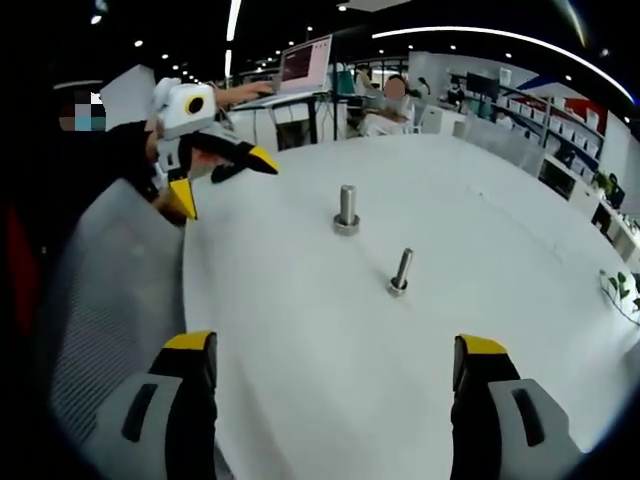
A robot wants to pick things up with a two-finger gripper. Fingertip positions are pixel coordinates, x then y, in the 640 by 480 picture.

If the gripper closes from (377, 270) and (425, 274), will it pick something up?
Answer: Yes

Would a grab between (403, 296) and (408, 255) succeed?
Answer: Yes

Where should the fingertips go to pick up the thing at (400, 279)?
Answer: [[377, 271], [425, 276]]

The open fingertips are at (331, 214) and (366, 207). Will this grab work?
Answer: Yes

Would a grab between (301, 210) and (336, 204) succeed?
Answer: No

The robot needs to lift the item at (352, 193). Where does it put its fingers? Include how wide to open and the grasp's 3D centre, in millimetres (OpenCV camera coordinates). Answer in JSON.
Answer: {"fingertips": [[327, 214], [367, 202]], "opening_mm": 61, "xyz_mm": [28, -48, 276]}

